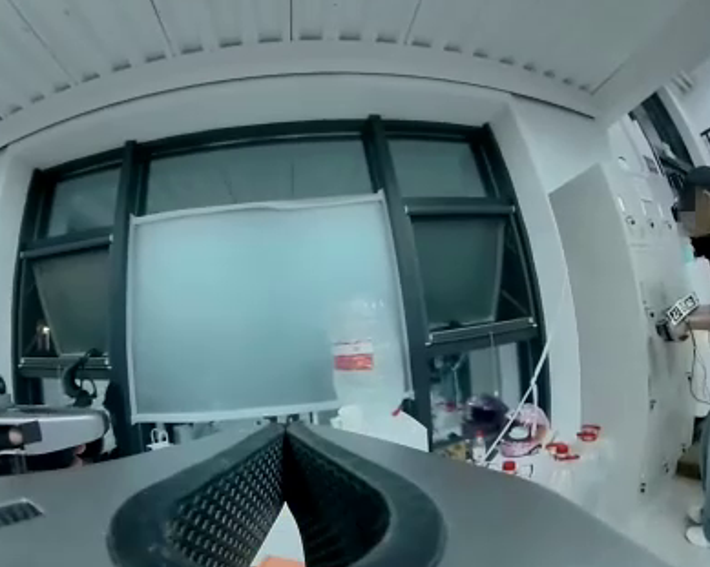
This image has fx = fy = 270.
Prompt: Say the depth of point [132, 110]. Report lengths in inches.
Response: I'd estimate 44in.

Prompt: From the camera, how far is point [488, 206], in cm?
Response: 175cm or so.

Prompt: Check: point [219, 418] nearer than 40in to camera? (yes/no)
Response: no

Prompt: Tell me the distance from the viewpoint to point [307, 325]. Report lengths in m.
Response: Roughly 1.47m.

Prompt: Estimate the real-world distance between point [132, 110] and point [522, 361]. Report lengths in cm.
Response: That's roughly 297cm.

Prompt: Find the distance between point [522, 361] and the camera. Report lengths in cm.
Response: It's about 181cm away.

